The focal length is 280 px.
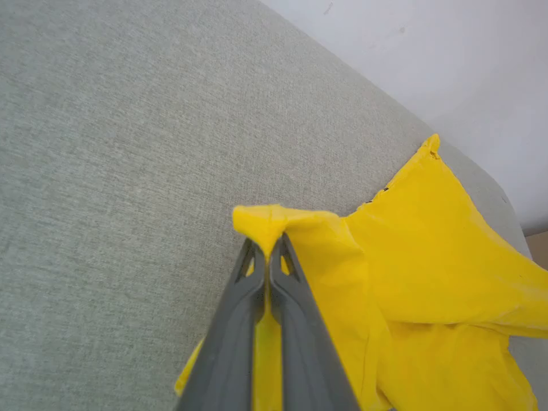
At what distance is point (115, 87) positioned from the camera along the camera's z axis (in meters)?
0.168

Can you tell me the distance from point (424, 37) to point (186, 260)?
1.822 ft

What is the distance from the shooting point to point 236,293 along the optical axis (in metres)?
0.075

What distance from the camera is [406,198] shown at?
278mm

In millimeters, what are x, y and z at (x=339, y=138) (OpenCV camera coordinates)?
(63, -64, 267)

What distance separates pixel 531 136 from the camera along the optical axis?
2.075 ft

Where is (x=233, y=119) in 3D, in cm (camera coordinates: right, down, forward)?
(-3.0, -6.4, 20.7)

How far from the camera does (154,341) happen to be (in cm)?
13.7

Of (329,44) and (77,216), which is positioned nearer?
(77,216)

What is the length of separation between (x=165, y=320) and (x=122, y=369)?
2.6 cm

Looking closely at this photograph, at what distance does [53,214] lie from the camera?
0.131 metres

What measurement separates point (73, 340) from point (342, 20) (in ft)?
1.812

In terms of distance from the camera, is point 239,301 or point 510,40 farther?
point 510,40

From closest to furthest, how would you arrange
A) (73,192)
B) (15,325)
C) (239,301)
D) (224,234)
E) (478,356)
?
(239,301) < (15,325) < (73,192) < (224,234) < (478,356)

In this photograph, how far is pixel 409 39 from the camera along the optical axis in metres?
0.484

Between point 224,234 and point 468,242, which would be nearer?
point 224,234

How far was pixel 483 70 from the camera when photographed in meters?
0.514

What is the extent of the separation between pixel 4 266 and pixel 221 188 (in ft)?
0.355

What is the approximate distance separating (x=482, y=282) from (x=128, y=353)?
0.966ft

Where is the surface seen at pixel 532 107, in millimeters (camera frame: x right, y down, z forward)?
(549, -208, 567)

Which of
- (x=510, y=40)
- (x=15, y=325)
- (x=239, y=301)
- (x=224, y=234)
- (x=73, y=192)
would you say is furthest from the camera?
(x=510, y=40)

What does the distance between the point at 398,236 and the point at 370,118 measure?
14.1cm

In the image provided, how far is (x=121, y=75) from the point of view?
0.571ft
